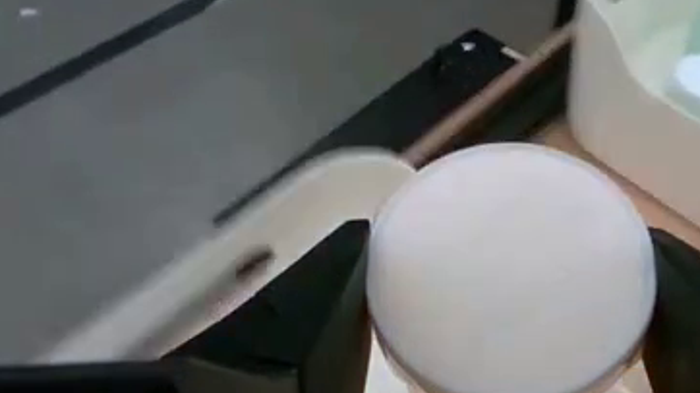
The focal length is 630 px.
Find the distance between the spot at pixel (598, 68) and the camera.

roughly 23.9 centimeters

Which object lies further away from the lens, the spot at pixel (644, 26) or the spot at pixel (602, 213)?

the spot at pixel (644, 26)

i need the depth for the spot at pixel (173, 10)

roughly 173.5 centimeters

Please tell me the depth of the spot at pixel (55, 223) as seen from the camera.

roughly 131.8 centimeters

Depth to the spot at pixel (540, 88), please.

roughly 28.5 centimeters

Depth of the spot at pixel (519, 122) from the viewer?

roughly 27.8 centimeters

